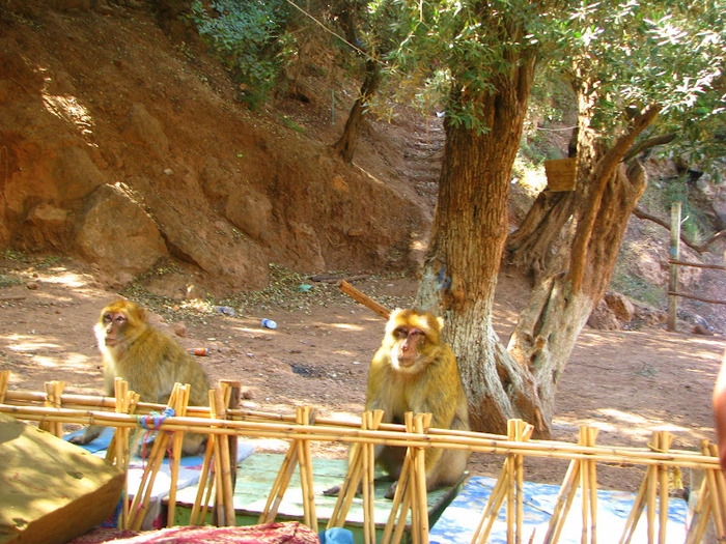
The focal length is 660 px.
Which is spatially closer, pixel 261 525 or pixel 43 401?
pixel 261 525

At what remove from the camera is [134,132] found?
40.8ft

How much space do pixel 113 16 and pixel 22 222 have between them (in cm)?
614

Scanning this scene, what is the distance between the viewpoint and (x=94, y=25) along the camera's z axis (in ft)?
45.0

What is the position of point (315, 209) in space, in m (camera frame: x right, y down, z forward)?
(-1.05, -1.38, 14.70)

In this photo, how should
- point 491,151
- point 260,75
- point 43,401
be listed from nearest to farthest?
point 43,401
point 491,151
point 260,75

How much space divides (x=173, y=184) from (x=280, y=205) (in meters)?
2.52

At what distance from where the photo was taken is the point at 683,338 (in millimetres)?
13039

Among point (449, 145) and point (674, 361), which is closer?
point (449, 145)

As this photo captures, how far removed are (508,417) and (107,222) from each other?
7.91 metres

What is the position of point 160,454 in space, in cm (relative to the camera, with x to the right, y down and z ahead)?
(-98, 88, 320)

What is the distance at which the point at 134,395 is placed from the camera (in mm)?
3242

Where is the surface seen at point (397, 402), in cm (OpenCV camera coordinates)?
(23, 87, 443)

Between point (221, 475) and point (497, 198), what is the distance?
3.55m

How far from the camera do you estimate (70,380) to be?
6.59m

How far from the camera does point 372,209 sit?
50.1ft

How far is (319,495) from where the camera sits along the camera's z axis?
12.8ft

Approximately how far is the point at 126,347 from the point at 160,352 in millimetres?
263

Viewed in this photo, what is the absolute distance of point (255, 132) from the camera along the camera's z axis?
14672mm

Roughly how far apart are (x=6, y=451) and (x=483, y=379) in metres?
4.12

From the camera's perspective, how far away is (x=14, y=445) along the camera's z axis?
2.78m

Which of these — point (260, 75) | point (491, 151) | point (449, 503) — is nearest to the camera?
point (449, 503)

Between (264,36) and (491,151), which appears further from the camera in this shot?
(264,36)
